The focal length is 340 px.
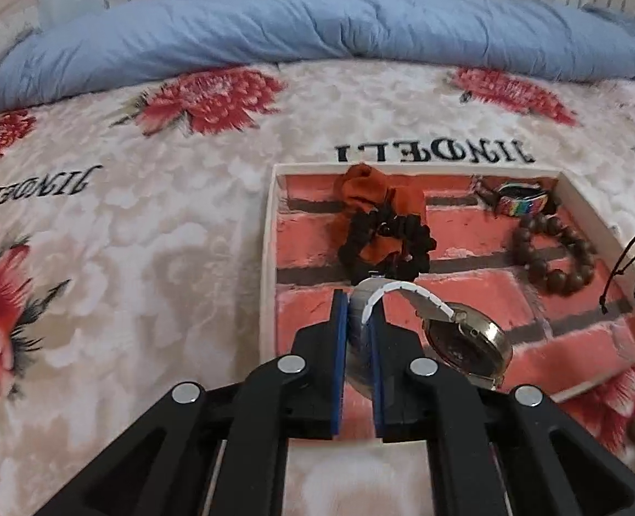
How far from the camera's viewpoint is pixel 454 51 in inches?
22.62

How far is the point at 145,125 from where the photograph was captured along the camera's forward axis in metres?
0.43

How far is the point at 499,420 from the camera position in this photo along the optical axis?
6.2 centimetres

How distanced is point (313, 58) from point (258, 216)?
1.503 ft

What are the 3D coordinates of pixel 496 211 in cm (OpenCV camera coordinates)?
(17.8, -4.3, 30.4)

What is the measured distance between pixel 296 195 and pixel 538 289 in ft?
0.77

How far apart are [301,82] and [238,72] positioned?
0.416 ft

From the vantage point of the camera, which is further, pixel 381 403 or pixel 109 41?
pixel 109 41

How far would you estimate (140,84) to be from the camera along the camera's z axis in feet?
1.82

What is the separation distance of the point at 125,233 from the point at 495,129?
49.0 cm

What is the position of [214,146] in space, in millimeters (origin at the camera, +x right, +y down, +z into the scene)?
(-127, -130, 382)

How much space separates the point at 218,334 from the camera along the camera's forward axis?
8.83 inches

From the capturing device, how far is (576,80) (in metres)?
0.61

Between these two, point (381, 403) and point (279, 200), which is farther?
point (279, 200)

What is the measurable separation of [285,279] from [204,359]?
85 millimetres

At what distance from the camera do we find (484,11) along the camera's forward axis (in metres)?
0.58

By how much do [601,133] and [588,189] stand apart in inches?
10.01

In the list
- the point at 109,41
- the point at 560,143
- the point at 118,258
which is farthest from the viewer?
the point at 109,41

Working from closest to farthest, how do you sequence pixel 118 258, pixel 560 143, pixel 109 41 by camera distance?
pixel 118 258, pixel 560 143, pixel 109 41

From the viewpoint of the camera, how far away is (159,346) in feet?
0.71

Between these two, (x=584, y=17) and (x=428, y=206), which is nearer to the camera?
(x=428, y=206)

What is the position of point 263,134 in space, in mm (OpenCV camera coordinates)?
(-70, -152, 402)

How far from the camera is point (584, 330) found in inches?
8.31
